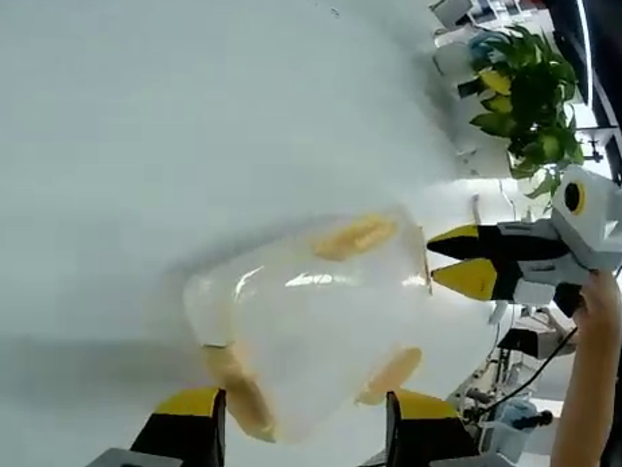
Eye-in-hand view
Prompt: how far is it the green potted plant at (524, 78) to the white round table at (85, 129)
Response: 577 mm

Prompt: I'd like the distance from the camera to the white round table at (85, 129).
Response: 125 mm

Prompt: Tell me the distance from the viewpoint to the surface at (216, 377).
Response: 165 mm

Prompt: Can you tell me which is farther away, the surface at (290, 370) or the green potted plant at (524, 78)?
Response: The green potted plant at (524, 78)

